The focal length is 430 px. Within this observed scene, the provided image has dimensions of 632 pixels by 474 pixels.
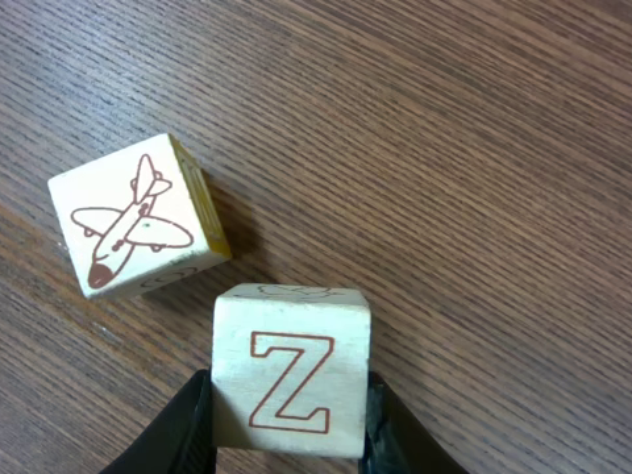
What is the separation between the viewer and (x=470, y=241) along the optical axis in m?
0.123

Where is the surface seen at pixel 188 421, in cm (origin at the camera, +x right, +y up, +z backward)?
(-2.1, -3.0, -6.9)

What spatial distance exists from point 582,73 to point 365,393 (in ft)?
0.369

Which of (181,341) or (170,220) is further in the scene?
(181,341)

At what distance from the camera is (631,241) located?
124 millimetres

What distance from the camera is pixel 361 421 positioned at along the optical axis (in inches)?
3.30

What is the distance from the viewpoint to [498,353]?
120 millimetres

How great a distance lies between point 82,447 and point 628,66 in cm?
19.1

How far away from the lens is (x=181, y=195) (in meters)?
0.093

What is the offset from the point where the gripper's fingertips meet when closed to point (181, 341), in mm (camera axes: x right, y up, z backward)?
(-32, 5, -25)

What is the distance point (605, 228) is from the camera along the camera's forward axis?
0.124 meters

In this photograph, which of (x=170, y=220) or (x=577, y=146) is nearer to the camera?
(x=170, y=220)

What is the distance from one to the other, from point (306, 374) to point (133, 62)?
10.6 centimetres

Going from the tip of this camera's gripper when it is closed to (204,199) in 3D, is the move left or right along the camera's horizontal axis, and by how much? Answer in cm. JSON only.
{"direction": "left", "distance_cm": 2.3}

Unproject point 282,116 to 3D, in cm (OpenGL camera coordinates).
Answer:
(-1.0, 3.6, -12.6)

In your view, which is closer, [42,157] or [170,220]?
[170,220]

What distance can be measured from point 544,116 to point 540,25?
0.028m

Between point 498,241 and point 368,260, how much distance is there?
3.7 cm

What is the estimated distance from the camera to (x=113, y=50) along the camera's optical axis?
12.8cm

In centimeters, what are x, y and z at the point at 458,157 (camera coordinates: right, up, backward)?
(4.1, 2.3, -12.5)

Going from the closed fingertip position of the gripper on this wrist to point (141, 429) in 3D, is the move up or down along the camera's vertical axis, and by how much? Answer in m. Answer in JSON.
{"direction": "down", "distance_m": 0.020}

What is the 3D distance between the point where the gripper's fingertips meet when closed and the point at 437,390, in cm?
4.7

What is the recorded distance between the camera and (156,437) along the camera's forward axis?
0.062 meters

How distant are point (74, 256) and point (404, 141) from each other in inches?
3.63

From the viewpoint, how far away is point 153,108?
126 millimetres
